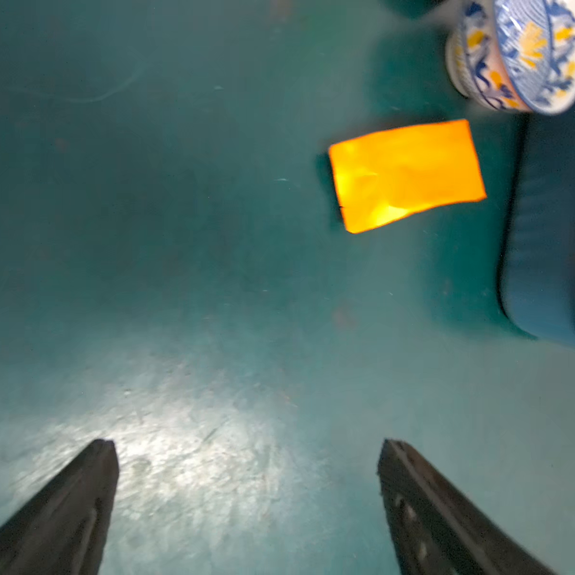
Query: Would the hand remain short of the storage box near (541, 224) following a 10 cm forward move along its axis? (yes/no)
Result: yes
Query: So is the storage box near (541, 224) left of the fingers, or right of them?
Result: right
